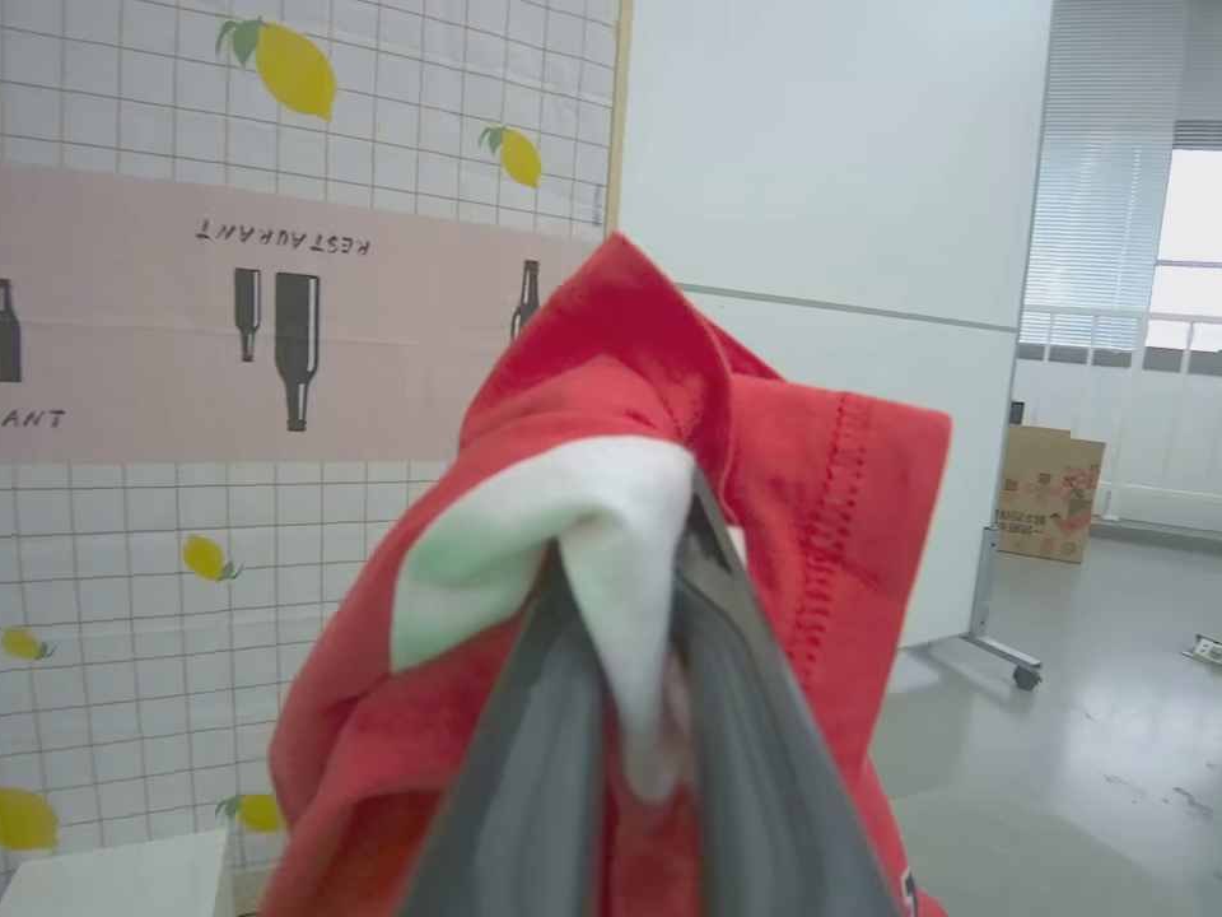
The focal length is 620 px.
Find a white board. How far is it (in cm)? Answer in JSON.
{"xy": [834, 129], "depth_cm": 114.0}
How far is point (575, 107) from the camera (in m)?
0.779
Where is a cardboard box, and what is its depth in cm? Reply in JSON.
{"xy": [1049, 462], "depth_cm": 229.3}
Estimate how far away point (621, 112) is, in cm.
80.2
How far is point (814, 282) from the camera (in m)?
1.187
